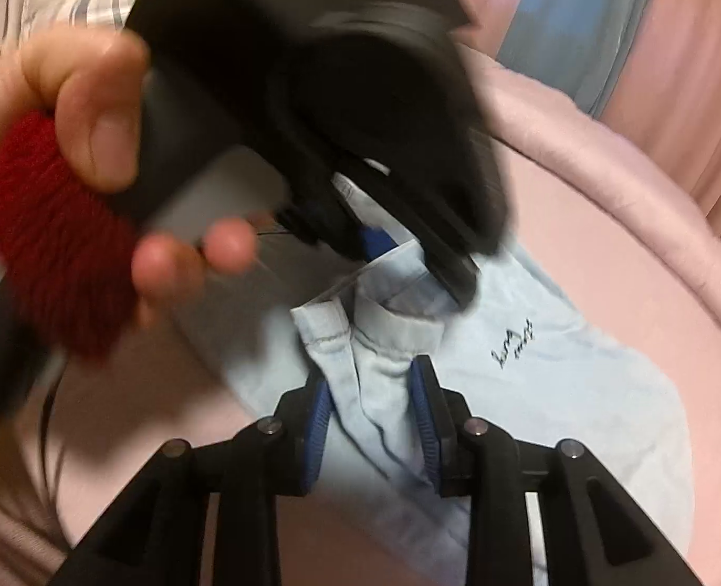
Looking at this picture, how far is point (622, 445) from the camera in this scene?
0.13m

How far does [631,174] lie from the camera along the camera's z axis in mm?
376

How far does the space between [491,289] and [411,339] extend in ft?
0.25

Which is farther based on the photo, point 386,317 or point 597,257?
point 597,257

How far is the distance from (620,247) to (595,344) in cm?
30.4

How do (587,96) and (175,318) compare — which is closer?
(175,318)

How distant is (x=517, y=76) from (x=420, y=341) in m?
1.08

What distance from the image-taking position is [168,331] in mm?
149

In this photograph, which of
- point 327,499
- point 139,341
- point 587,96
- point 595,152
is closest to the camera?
point 327,499

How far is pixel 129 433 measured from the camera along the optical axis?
11.0 centimetres

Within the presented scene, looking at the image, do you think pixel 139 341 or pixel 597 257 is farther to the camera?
pixel 597 257

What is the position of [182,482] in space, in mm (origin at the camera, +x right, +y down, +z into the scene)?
(-42, 44, 57)

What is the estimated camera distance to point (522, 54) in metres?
0.83

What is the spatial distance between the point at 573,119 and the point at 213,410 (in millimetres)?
940

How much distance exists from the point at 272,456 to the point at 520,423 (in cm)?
12.8

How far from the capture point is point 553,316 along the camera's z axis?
17.3 centimetres

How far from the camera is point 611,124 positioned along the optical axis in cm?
76.9

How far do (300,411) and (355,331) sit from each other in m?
0.06

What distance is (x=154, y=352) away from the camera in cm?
14.0

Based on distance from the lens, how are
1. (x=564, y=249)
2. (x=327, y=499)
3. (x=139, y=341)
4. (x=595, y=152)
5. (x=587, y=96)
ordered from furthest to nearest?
(x=587, y=96)
(x=595, y=152)
(x=564, y=249)
(x=139, y=341)
(x=327, y=499)

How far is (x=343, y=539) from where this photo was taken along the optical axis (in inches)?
4.11

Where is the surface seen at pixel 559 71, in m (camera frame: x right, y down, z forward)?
(0.693, -0.781, 0.772)

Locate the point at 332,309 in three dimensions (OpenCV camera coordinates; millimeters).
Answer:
(-12, 7, 140)
